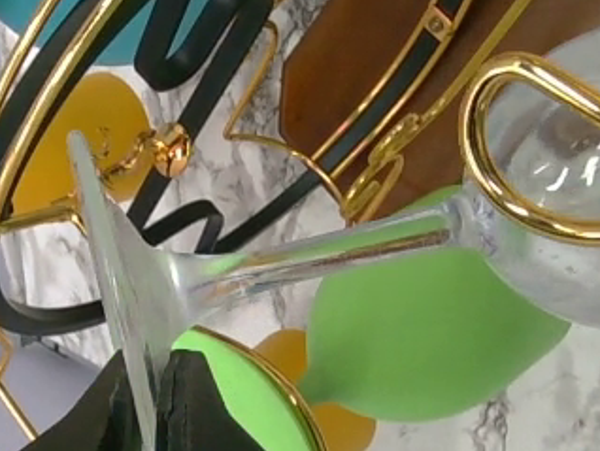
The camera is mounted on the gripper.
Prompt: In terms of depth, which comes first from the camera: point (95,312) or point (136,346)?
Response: Point (136,346)

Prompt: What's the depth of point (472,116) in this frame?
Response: 14.2 cm

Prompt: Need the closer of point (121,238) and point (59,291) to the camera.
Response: Point (121,238)

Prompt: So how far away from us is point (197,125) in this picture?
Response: 26.9 cm

